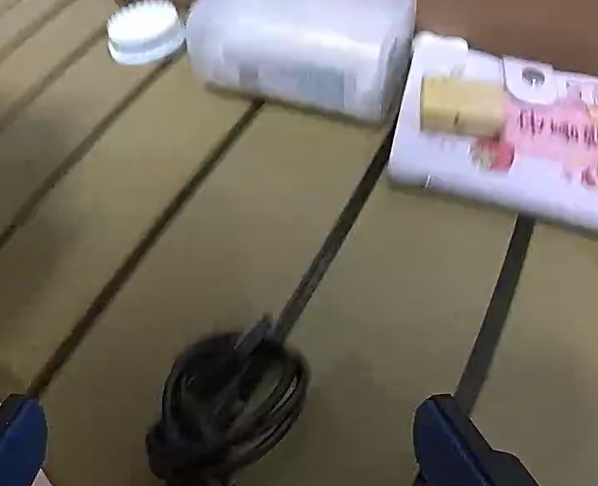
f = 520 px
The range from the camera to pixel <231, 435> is 13.3 cm.
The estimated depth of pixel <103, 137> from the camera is 21.1 cm.
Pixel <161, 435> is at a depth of 13.2 cm.
